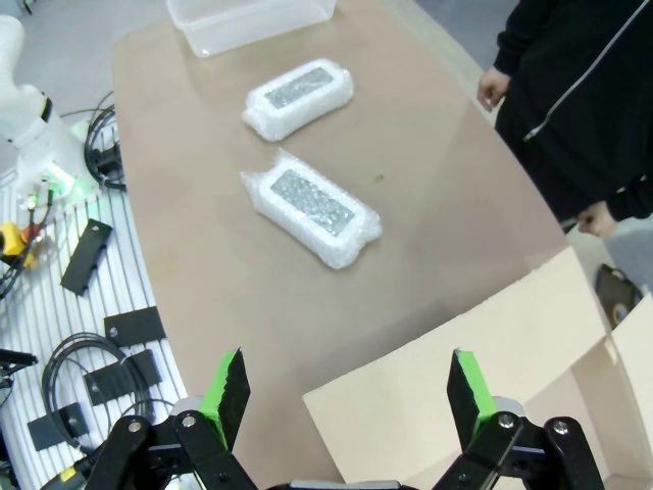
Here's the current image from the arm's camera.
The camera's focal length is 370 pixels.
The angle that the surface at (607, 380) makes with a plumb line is 5 degrees.
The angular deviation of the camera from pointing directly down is 21 degrees.
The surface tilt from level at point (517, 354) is 9 degrees.
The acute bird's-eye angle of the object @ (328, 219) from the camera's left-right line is 39 degrees.
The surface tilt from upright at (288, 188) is 90 degrees.
